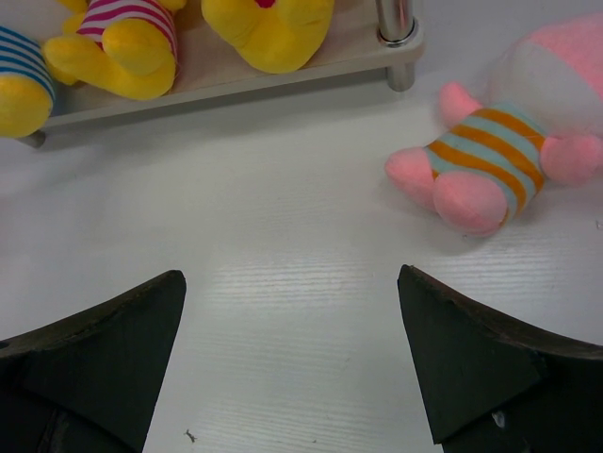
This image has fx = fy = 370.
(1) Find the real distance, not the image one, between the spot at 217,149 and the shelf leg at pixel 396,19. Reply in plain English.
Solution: distance from the spot at 217,149 to the shelf leg at pixel 396,19 is roughly 21.1 cm
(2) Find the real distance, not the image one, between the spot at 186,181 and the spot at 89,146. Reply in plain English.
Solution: distance from the spot at 186,181 to the spot at 89,146 is roughly 15.5 cm
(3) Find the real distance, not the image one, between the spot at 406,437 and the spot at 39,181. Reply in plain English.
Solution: distance from the spot at 406,437 to the spot at 39,181 is roughly 49.4 cm
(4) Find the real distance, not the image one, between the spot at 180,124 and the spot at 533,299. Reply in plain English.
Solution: distance from the spot at 180,124 to the spot at 533,299 is roughly 37.4 cm
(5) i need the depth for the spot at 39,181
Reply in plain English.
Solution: Judging by eye, the spot at 39,181 is 45.8 cm from the camera.
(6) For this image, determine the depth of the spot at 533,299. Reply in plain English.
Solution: The spot at 533,299 has a depth from the camera of 27.0 cm.
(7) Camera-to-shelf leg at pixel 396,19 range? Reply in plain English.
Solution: In camera coordinates, the shelf leg at pixel 396,19 has a depth of 25.9 cm.
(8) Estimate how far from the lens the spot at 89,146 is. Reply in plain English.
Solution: The spot at 89,146 lies at roughly 44.5 cm from the camera.
